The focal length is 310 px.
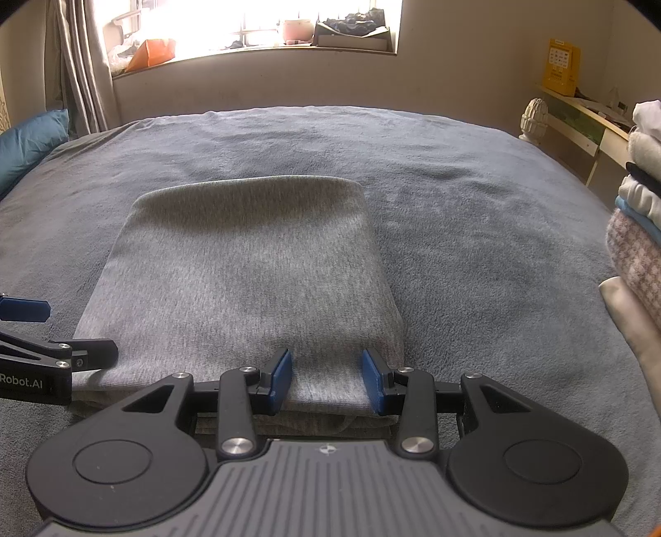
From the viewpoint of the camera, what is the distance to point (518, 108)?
1.106m

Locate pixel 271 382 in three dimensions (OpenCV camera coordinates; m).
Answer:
(-0.018, 0.031, 0.095)

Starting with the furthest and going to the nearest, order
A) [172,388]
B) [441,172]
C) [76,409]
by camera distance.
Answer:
[441,172] → [76,409] → [172,388]

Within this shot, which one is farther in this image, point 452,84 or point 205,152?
point 452,84

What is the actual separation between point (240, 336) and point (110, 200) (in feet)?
1.201

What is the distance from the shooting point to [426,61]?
3.441 ft

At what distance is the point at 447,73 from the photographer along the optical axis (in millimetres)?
1071

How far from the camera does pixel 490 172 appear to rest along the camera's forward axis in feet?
1.480

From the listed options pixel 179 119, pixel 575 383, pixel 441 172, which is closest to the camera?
pixel 575 383

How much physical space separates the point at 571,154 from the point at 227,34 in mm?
2025

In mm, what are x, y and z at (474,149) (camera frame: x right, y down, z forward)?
(287, -270, 520)

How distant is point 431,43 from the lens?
3.240 feet

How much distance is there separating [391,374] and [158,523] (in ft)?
0.274

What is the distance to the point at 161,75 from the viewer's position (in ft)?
3.489

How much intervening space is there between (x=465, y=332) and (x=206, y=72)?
58.76 inches

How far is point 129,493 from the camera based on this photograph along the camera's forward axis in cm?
3.7

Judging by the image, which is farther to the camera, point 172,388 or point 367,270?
point 367,270

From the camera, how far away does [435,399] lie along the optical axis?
7.6cm

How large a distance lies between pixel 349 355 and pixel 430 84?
1.417 m

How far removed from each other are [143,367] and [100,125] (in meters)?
1.561

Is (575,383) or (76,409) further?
(575,383)

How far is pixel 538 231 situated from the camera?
34.5cm

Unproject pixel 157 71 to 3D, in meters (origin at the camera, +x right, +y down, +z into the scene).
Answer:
(-0.823, -1.031, 1.045)
